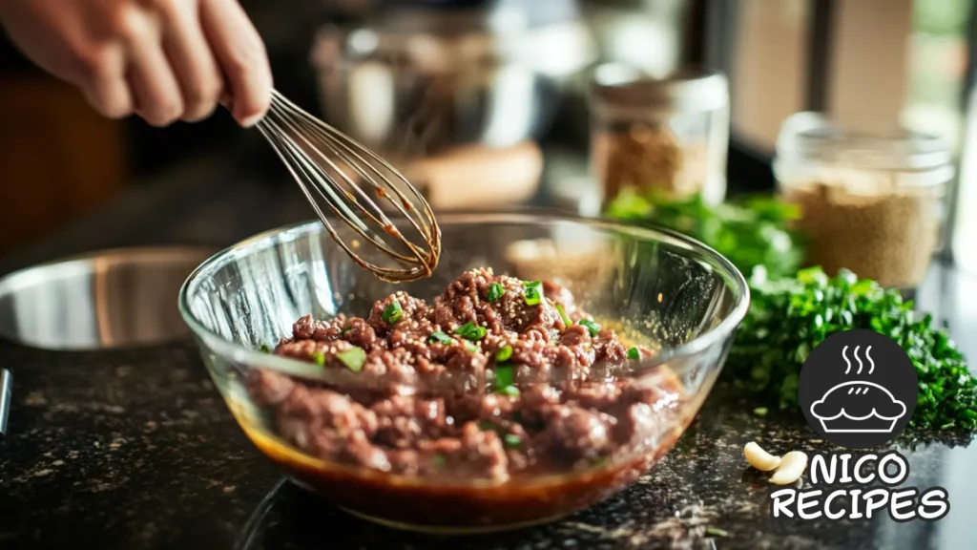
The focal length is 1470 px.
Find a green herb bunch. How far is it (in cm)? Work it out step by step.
Location: (724, 227)
Endpoints: (614, 200), (800, 244)
Size in the image = sqrt((800 - 614)**2 + (244 - 200)**2) = 191 px
True size ~ 11.4 cm
Depth = focal length * true size / size in the image = 1470 * 11.4 / 191 = 87.7 cm
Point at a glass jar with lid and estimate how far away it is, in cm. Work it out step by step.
Location: (865, 197)
Endpoints: (781, 128), (934, 251)
Size in the image = sqrt((934 - 781)**2 + (251 - 128)**2) = 196 px
True size ~ 11.5 cm
Depth = focal length * true size / size in the image = 1470 * 11.5 / 196 = 86.2 cm
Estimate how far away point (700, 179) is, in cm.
100.7
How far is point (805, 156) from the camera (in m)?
0.882
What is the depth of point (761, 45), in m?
1.222
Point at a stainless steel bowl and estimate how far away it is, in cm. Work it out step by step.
Location: (445, 78)
Endpoints: (320, 86), (593, 59)
Size in the image = sqrt((593 - 320)**2 + (86 - 59)**2) = 274 px
True size ~ 21.5 cm
Depth = focal length * true size / size in the image = 1470 * 21.5 / 274 = 115.3 cm
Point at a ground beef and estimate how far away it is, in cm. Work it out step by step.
Location: (467, 384)
Endpoints: (247, 384), (678, 387)
Size in the image = sqrt((678 - 247)**2 + (387 - 384)**2) = 431 px
True size ~ 17.3 cm
Depth = focal length * true size / size in the image = 1470 * 17.3 / 431 = 59.0 cm
